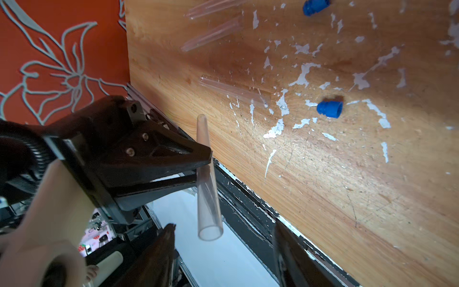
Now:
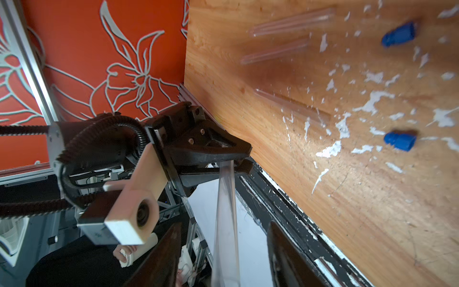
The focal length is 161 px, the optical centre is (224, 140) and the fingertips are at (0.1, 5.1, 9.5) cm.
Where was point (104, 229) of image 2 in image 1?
out of view
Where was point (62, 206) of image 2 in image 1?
out of view
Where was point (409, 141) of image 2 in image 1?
[336, 108]
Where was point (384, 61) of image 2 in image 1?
[308, 31]
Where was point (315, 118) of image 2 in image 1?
[258, 99]
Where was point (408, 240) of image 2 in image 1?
[348, 204]
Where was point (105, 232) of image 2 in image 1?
out of view
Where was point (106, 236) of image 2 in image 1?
out of view
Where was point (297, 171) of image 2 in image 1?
[250, 157]
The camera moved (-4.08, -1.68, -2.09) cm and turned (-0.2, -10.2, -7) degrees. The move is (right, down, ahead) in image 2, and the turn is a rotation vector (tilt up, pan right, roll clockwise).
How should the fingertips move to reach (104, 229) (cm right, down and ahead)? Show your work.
In image 1: out of view, so can't triangulate
Depth ≈ 11.6 cm
Right of the camera ≈ -8.7 cm
Down from the camera ≈ 6.0 cm
Offset = (right, down, depth) − fingertips = (-8.7, 6.0, 11.6) − (0.1, 5.1, 9.5) = (-8.8, 0.9, 2.1) cm
Is that point where the fingertips would close? no
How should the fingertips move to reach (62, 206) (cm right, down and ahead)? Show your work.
In image 1: out of view, so can't triangulate
Depth ≈ 13.5 cm
Right of the camera ≈ -13.6 cm
Down from the camera ≈ 5.2 cm
Offset = (right, down, depth) − fingertips = (-13.6, 5.2, 13.5) − (0.1, 5.1, 9.5) = (-13.7, 0.1, 4.0) cm
Is that point where the fingertips would close? no
